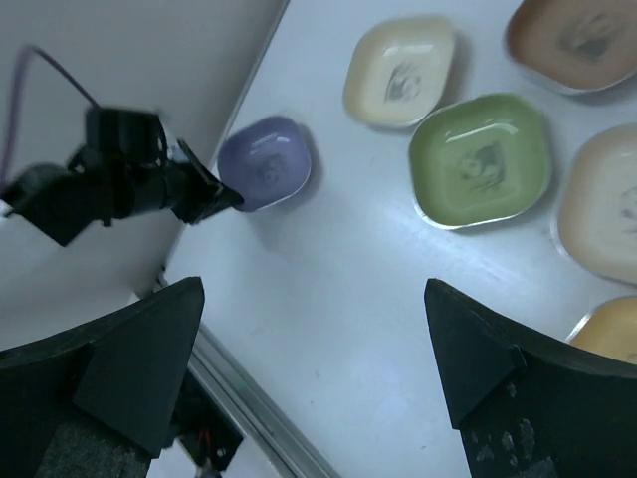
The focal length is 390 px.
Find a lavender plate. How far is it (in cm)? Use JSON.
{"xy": [266, 164], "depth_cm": 64.7}
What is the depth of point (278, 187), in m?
0.626
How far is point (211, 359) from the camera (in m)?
0.664
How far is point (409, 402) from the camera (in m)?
0.463
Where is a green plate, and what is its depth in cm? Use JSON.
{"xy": [483, 160], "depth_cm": 45.3}
